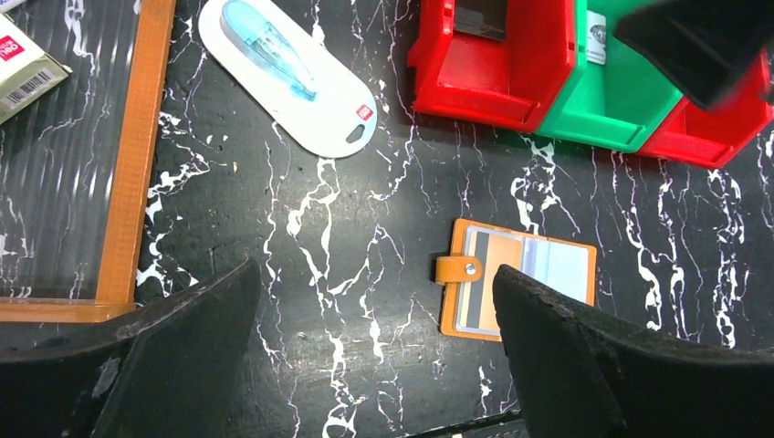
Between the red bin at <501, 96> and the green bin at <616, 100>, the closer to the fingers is the red bin.
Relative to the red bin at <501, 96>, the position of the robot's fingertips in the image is lower.
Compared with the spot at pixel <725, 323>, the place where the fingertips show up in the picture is higher.
